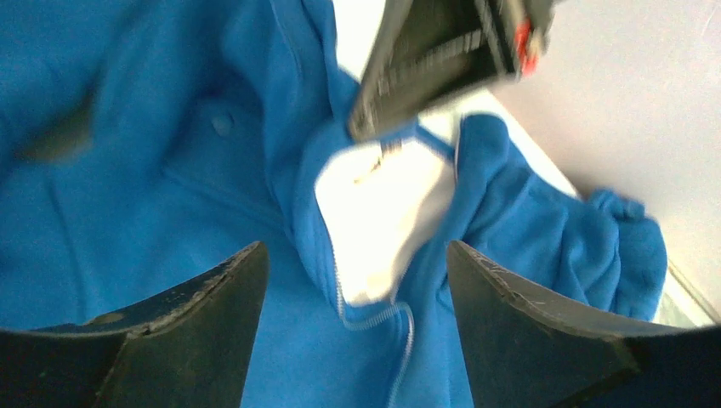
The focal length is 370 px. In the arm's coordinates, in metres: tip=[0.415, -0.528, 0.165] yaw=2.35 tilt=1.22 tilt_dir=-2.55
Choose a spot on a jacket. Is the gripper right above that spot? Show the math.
Jacket: at (128, 213)
Where the gripper would land: (271, 277)
Error right in the picture ≈ -0.096 m
Error up in the picture ≈ 0.034 m
Picture right, in the arm's axes = (cos(yaw), sin(yaw)) = (cos(2.35), sin(2.35)) = (-0.703, 0.711)
Picture up, in the arm's axes = (-sin(yaw), cos(yaw)) = (-0.711, -0.703)
Move = error right * picture right + error up * picture up = -0.096 * (-0.703, 0.711) + 0.034 * (-0.711, -0.703) = (0.043, -0.092) m
Target = tip + move = (0.415, -0.528) + (0.043, -0.092) = (0.458, -0.620) m
Distance to move = sqrt(0.043^2 + (-0.092)^2) = 0.102 m
Lined up (within 0.02 m)? 0.102 >= 0.02, so no
